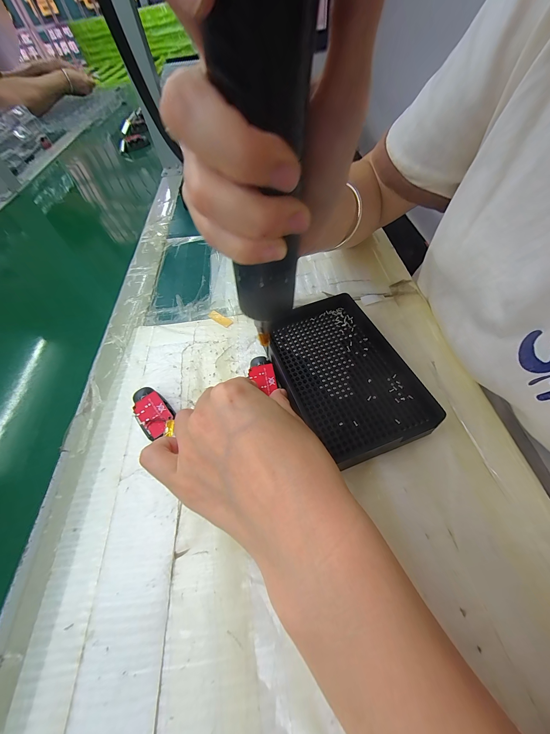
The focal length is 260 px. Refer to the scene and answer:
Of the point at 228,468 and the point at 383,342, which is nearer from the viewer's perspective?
the point at 228,468

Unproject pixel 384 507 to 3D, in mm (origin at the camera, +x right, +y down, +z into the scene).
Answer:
(73, 93, 176)

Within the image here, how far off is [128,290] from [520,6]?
0.38m

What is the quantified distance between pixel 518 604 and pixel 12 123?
1.22 meters

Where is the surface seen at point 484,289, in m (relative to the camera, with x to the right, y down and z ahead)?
(0.150, -0.056, 0.188)

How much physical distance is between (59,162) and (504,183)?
3.632 feet

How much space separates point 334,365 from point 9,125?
40.84 inches

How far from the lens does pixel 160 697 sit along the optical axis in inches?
5.16

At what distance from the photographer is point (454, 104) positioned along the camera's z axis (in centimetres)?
18.4

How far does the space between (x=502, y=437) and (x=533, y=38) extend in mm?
236

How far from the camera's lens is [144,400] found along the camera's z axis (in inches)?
8.19

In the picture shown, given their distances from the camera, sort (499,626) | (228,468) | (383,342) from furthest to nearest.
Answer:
(383,342) > (499,626) > (228,468)

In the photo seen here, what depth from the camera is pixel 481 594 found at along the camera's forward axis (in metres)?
0.15

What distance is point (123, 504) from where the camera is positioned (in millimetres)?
185

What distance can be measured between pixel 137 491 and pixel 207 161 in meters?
0.20

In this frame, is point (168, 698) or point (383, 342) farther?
point (383, 342)

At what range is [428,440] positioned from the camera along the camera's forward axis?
0.20m

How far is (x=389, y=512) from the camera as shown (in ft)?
0.57

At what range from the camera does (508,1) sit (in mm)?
153

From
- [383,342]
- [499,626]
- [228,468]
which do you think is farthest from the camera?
[383,342]

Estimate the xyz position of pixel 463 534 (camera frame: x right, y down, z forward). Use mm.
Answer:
(116, 103, 162)

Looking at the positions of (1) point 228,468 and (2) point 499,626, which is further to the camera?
(2) point 499,626

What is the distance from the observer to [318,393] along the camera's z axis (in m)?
0.21
